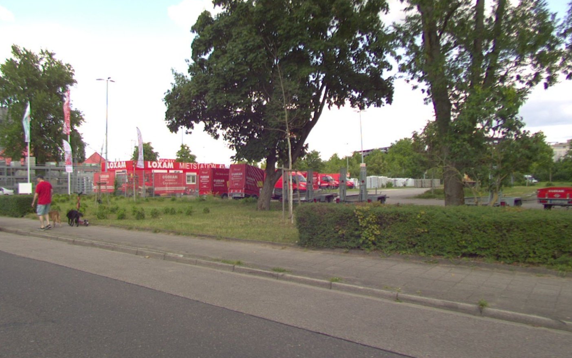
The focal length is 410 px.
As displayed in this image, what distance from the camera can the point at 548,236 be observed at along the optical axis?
693 centimetres

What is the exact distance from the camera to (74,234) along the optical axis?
12.4 metres

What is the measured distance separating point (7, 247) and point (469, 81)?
15.0m

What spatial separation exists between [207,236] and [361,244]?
4.55 metres

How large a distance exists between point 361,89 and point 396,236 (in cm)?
1296

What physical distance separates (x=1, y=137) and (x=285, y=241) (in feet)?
195

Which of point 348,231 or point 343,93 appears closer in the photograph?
point 348,231

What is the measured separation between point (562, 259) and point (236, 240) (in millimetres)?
6566

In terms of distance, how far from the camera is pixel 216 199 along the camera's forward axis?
27.0m

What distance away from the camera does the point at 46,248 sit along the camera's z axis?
1013 cm

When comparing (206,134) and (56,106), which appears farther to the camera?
(56,106)

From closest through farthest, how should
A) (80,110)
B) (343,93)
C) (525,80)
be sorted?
(525,80), (343,93), (80,110)

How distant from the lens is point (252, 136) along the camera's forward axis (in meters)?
21.6

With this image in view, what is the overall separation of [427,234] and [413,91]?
13734 mm

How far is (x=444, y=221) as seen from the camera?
25.3 feet

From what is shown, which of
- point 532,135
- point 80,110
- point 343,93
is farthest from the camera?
point 80,110

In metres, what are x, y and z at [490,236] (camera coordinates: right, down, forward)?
(3.44, 0.94, 7.32)

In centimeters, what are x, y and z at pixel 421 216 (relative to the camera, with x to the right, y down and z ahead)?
(250, 68, 796)

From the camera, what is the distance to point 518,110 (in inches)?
408

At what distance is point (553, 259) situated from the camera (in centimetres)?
692

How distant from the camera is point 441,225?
774 cm

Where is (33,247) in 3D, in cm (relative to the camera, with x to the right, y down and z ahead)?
(-680, 179, 1030)

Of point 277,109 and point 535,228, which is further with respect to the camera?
point 277,109
